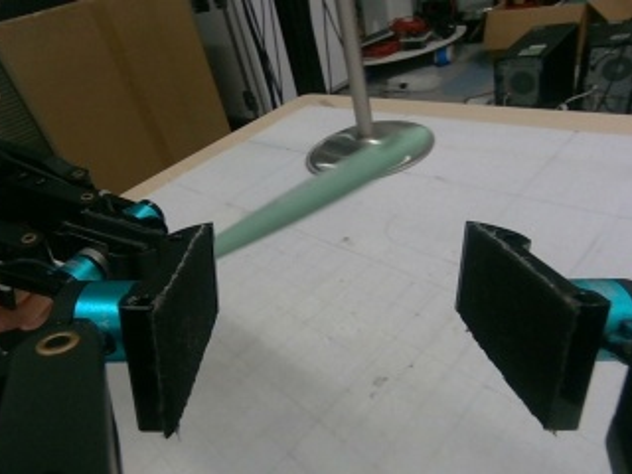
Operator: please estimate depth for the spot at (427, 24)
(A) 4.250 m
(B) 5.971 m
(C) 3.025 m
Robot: C
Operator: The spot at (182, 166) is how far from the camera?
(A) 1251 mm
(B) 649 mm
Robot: B
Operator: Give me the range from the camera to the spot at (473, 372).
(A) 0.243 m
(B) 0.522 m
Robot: A
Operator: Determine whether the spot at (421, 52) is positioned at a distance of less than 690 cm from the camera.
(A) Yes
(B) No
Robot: A
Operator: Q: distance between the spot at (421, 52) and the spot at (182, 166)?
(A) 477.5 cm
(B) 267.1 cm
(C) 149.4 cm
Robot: B
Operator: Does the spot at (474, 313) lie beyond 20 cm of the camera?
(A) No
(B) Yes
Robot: A
